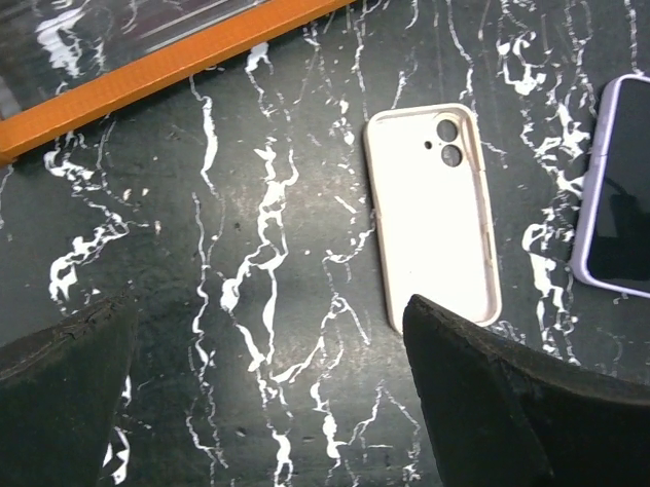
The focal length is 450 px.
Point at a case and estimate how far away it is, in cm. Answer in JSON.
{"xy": [430, 194], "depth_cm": 30.1}
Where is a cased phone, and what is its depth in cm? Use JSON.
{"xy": [642, 175], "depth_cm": 30.7}
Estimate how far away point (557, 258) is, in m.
0.313
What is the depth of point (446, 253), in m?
0.302
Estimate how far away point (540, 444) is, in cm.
7.3
